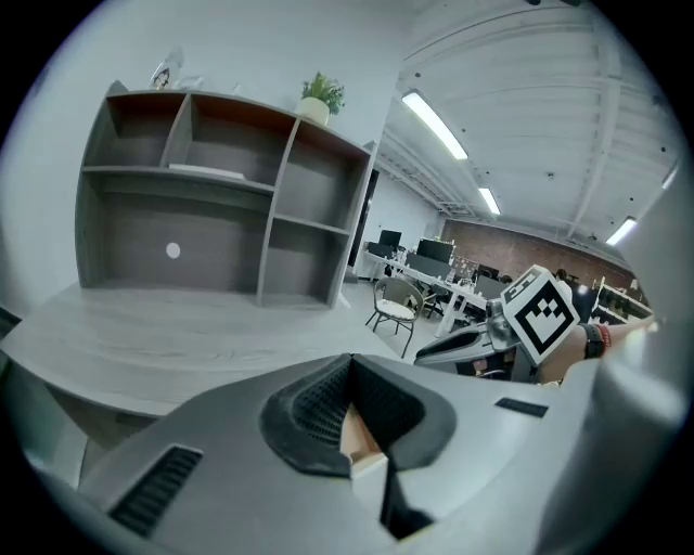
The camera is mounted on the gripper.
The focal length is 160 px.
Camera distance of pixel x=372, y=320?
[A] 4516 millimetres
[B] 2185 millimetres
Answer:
B
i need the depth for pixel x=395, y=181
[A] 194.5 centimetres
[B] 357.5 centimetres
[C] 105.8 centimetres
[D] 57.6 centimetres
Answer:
B
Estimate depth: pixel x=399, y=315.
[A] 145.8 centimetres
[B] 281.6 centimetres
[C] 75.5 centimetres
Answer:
A
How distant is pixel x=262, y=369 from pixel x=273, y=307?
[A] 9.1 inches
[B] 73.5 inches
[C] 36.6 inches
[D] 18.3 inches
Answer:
A
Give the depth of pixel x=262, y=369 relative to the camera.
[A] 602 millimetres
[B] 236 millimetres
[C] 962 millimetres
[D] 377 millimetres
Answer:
B
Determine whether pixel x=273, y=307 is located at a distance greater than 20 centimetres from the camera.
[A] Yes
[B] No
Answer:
A
